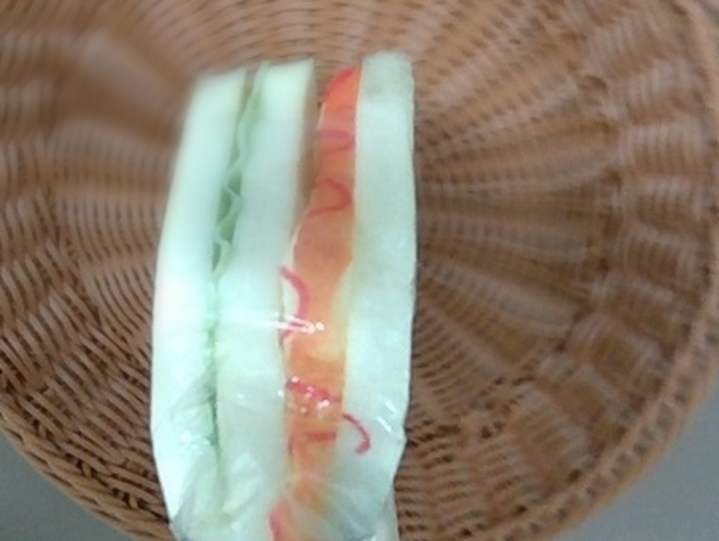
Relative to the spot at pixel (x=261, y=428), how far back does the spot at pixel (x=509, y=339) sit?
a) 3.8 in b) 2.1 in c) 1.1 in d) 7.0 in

d)

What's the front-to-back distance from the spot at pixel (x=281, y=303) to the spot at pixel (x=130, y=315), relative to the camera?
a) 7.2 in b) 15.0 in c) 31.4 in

a)

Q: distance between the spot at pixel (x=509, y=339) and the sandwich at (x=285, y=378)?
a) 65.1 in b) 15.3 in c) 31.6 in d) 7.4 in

d)

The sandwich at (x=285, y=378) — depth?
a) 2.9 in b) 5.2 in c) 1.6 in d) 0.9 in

b)

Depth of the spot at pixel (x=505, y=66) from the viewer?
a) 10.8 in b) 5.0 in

a)

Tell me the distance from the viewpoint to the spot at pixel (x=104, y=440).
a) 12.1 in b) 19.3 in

a)

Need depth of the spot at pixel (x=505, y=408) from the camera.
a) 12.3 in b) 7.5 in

a)

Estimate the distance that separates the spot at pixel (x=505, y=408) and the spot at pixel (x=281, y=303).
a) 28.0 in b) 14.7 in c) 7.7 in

c)

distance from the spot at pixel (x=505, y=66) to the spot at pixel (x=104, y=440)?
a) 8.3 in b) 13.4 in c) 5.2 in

a)

